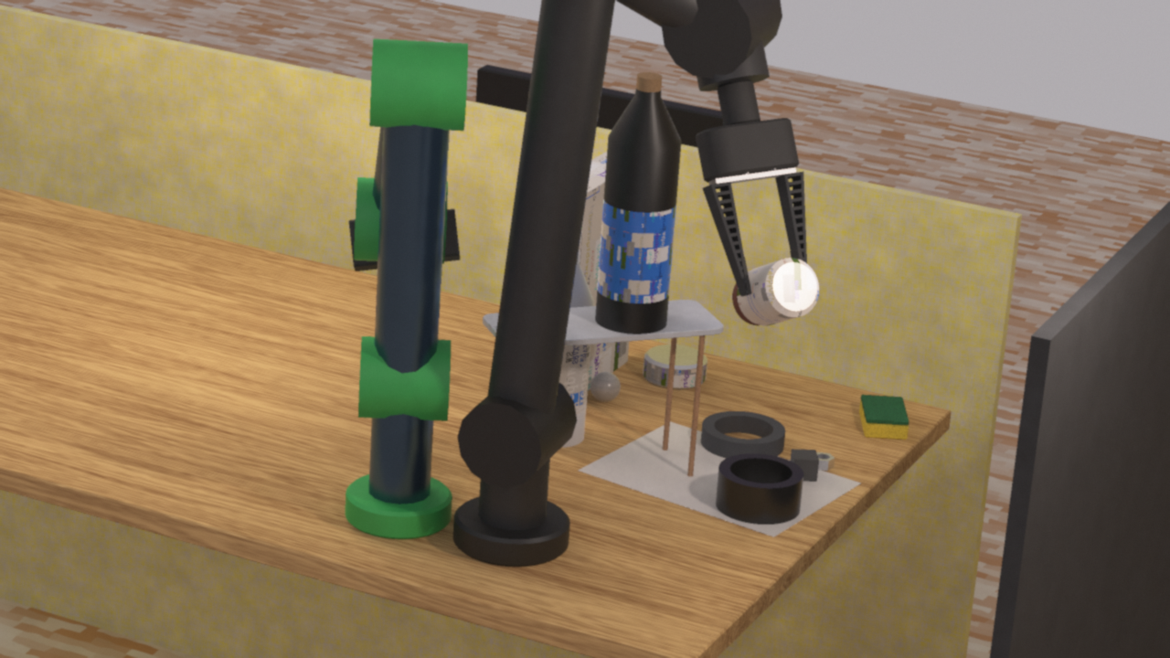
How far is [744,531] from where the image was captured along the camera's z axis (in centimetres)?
346.6

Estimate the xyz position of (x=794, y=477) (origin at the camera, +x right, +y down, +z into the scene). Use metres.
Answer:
(0.253, 0.179, 3.504)

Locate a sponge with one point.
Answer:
(884,417)

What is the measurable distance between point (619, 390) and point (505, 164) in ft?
1.888

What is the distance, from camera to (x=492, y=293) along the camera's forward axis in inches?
170.57

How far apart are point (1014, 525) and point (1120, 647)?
0.617 meters

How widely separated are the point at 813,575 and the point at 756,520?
77.1 cm

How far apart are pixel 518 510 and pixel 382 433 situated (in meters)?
0.184

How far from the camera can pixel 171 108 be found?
4489 millimetres

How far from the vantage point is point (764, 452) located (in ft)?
12.024

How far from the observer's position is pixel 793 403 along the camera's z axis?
385.5 cm

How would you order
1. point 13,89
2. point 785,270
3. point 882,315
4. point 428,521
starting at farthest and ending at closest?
point 13,89
point 882,315
point 428,521
point 785,270

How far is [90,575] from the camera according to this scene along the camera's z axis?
15.898ft

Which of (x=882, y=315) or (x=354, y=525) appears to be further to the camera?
(x=882, y=315)

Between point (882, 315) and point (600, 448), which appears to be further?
point (882, 315)

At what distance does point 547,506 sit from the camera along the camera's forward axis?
3411 millimetres

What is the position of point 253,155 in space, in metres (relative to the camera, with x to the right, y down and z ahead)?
(-0.508, -0.266, 4.448)

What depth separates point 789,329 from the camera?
4.131m

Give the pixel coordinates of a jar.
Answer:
(778, 292)
